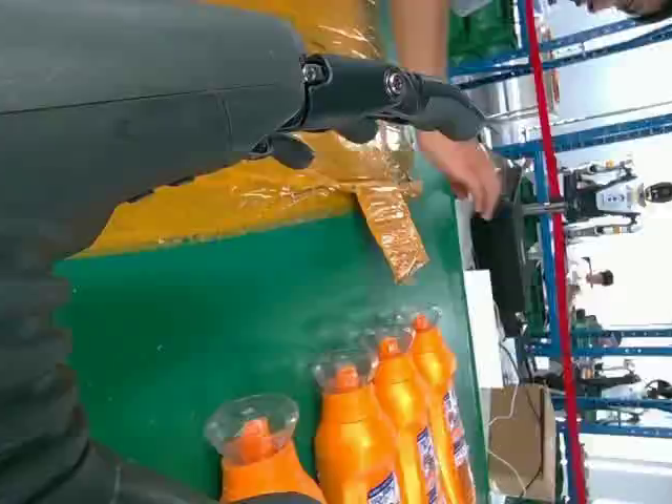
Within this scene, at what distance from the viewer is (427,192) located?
0.74 meters

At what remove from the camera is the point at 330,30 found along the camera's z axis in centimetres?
51.7

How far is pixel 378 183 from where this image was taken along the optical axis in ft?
1.73

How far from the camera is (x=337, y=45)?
0.53m

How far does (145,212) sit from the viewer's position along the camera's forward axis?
28.7 cm

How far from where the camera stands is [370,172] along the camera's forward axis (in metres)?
0.52

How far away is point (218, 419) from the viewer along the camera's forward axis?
12.01 inches

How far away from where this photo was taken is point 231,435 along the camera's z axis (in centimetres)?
29.5
